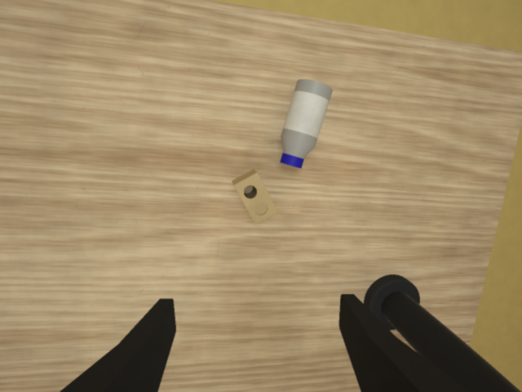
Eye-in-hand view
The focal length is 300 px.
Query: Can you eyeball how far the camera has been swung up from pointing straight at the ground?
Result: 15°
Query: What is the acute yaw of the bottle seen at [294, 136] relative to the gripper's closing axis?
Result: 73°
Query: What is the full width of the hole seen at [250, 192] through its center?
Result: 1.7 centimeters
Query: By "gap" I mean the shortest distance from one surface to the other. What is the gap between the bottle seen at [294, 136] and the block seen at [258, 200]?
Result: 3.4 centimeters
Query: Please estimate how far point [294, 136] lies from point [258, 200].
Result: 9.2 centimeters
